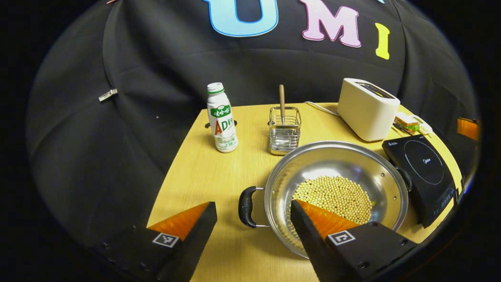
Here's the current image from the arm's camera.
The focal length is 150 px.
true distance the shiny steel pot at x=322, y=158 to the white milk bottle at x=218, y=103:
26.1 centimetres
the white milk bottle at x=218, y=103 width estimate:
5.4 centimetres
